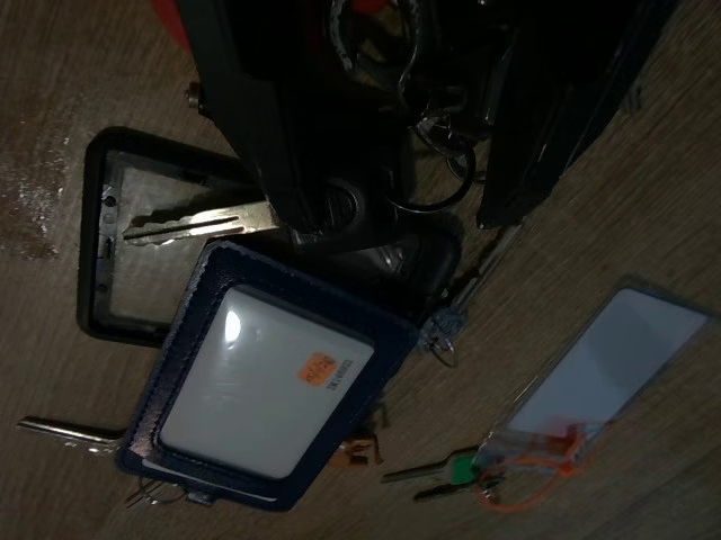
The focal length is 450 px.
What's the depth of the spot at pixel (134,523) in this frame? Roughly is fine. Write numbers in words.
Two hundred nine millimetres.
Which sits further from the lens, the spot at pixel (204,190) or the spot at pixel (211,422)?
The spot at pixel (211,422).
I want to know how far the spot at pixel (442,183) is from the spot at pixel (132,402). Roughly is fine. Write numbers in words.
One hundred thirty-five millimetres.
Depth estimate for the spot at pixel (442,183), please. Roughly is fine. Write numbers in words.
One hundred thirty-four millimetres.
